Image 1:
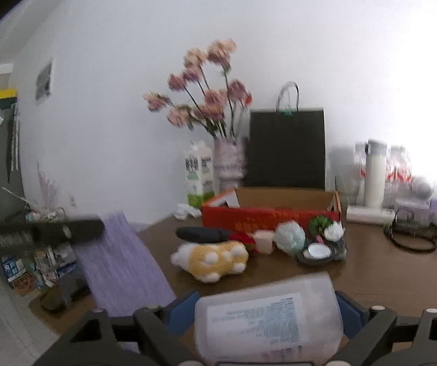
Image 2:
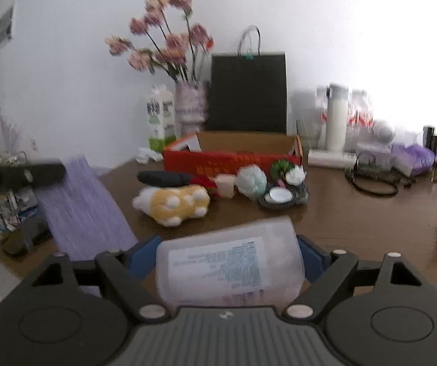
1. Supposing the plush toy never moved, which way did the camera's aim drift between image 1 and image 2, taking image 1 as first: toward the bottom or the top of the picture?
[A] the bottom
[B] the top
[A]
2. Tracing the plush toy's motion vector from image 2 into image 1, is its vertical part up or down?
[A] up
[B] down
[B]
